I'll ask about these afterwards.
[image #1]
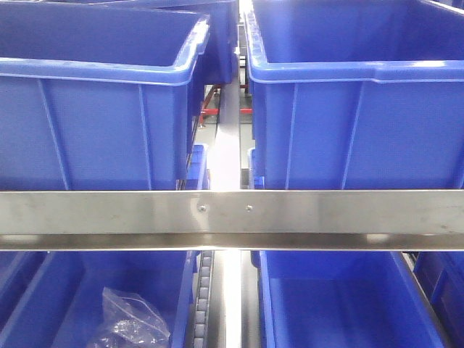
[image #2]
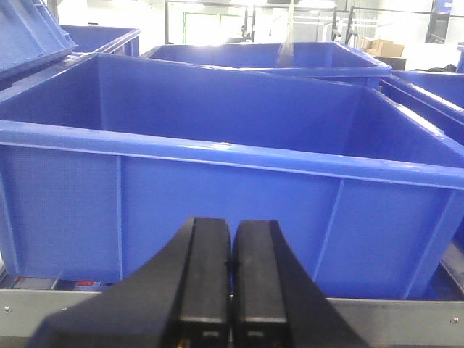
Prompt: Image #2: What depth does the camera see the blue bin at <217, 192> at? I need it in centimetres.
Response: 32.2 centimetres

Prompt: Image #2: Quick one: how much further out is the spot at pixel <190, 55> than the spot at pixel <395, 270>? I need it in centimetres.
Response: 68.1 centimetres

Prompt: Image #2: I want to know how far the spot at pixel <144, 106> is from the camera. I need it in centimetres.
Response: 64.3 centimetres

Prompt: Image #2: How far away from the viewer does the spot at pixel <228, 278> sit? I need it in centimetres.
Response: 8.6 centimetres

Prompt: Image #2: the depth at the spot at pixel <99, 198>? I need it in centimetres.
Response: 32.5 centimetres

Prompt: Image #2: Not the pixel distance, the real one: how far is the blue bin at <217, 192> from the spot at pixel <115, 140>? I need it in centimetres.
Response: 9.9 centimetres

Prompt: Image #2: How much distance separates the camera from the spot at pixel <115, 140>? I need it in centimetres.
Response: 29.0 centimetres

